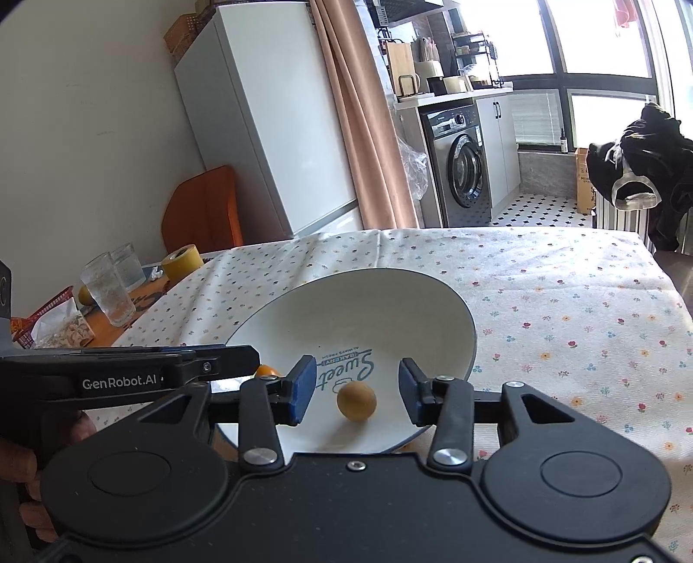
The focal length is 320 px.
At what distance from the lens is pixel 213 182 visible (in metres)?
1.11

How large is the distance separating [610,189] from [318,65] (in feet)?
3.59

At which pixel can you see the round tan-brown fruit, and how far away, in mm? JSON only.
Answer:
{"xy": [356, 401], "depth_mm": 195}

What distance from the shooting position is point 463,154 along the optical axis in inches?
65.45

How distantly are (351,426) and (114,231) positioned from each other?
1.34m

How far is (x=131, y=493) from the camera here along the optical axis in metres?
0.04

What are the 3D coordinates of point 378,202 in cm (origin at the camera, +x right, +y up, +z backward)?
(8.7, 32.9, -125.2)

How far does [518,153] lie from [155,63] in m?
2.56

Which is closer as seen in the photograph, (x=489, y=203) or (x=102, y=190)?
(x=102, y=190)

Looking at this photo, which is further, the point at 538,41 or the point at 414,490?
the point at 538,41

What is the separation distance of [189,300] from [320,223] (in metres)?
0.73

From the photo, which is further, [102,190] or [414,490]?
[102,190]

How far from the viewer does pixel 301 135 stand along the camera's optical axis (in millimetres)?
1008

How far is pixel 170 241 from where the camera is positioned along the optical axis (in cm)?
121.0

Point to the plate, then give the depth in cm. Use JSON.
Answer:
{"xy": [390, 303], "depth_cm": 28.9}

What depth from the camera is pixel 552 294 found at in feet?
0.85

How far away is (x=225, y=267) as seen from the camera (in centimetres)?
53.6

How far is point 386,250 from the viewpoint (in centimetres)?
42.9

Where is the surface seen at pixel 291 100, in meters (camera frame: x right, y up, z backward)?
(-0.219, 0.624, -0.945)
